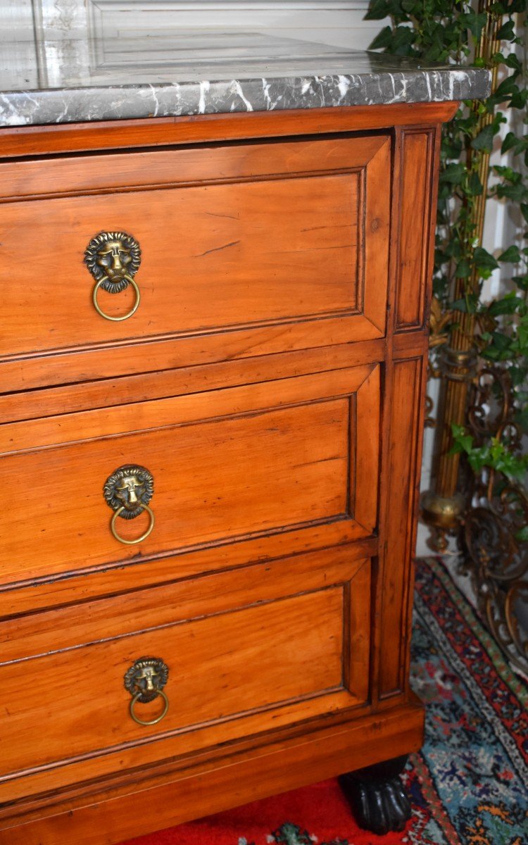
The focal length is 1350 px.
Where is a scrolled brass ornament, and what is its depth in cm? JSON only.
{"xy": [113, 267], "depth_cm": 134.1}
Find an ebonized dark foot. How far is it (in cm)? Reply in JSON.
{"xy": [377, 796], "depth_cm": 173.1}
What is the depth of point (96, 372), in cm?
138.0
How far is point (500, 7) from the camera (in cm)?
176.4
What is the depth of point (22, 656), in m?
1.465
